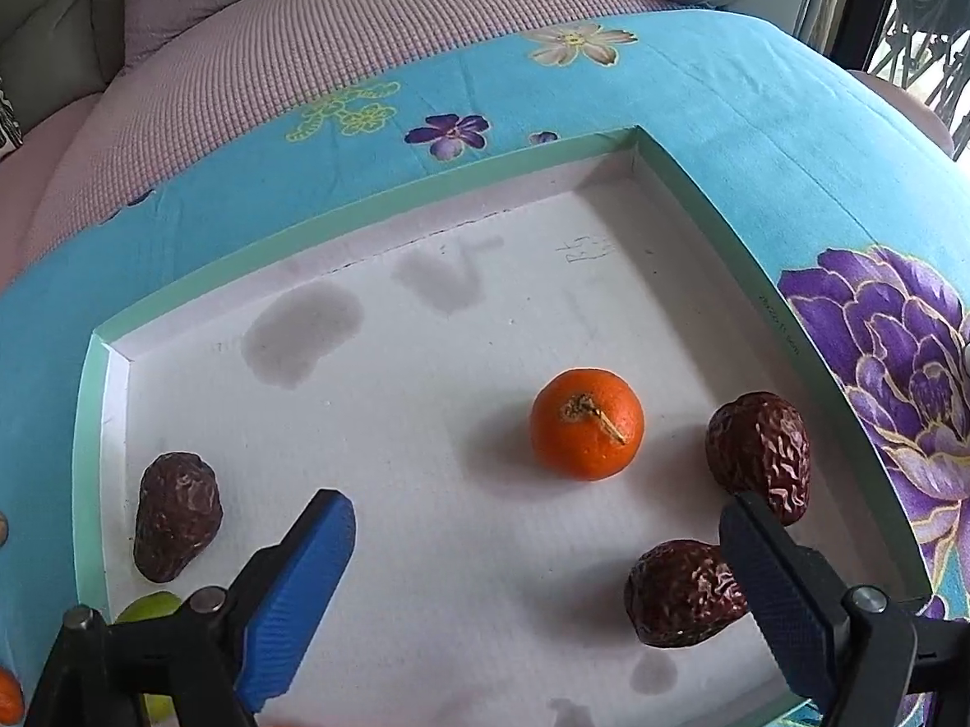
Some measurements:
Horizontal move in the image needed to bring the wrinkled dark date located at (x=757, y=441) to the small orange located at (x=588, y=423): left.
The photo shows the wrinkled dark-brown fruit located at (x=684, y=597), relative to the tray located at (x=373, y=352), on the right.
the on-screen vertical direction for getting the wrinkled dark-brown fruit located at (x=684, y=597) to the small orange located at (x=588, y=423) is up
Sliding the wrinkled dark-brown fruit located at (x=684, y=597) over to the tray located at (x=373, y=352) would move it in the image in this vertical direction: up.
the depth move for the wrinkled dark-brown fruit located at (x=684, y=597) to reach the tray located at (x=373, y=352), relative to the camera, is farther
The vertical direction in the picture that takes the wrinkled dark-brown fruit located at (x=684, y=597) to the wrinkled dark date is up.
